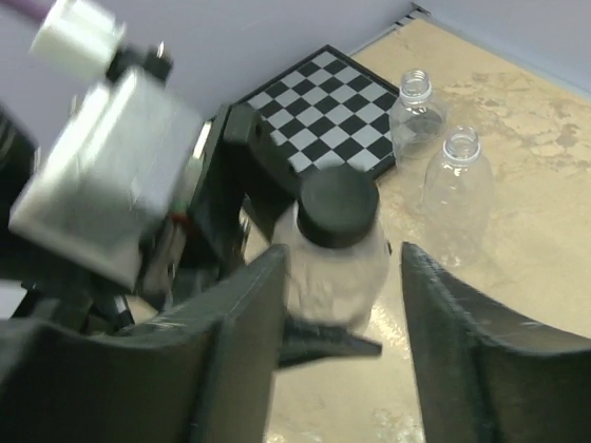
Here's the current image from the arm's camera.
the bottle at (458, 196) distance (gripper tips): 25.5 cm
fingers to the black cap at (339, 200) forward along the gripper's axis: 1.3 cm
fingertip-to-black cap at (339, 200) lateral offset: 0.1 cm left
